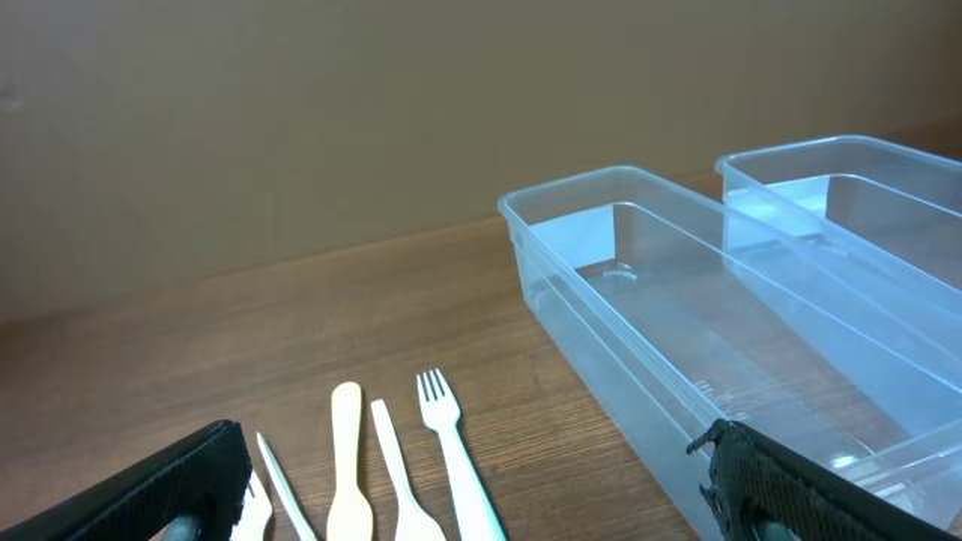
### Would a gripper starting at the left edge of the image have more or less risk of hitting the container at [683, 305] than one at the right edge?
less

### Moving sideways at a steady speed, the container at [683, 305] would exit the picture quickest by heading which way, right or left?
right

